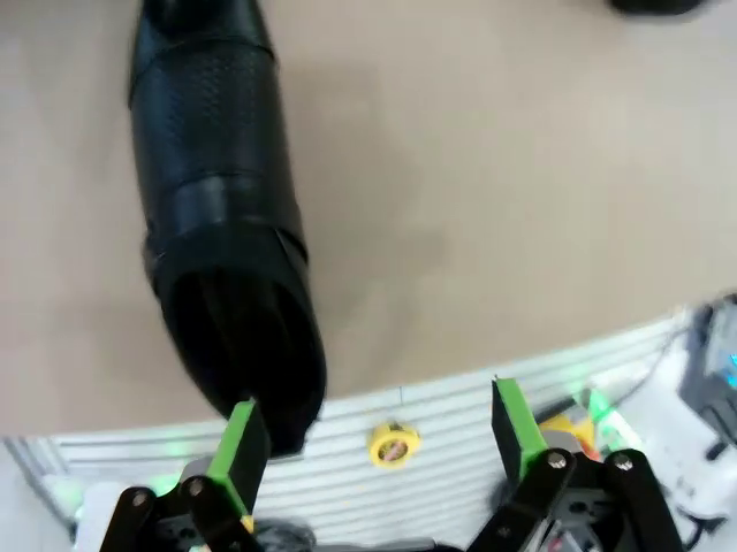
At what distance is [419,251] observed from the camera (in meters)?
0.279

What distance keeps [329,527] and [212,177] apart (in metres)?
0.584

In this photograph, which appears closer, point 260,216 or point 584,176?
point 260,216

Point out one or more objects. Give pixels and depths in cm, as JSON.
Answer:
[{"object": "yellow tape measure", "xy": [392, 444], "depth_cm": 49.7}]

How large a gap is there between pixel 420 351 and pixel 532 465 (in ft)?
0.689

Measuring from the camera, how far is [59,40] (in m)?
0.173

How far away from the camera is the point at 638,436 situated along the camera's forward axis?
525 mm

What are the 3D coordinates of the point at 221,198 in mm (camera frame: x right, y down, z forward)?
(-60, -34, 158)

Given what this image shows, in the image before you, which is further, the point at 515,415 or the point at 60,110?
the point at 60,110

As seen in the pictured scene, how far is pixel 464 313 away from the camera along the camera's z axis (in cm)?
30.5

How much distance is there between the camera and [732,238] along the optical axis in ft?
1.178

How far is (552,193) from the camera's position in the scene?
0.285 metres

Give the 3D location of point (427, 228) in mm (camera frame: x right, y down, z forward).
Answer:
(37, -36, 274)

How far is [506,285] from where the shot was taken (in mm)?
304

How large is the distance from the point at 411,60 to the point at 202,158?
0.146m

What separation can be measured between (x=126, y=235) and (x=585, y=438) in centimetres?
58.7

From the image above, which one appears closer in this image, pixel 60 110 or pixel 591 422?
pixel 60 110

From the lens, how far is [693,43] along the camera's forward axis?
26.0cm
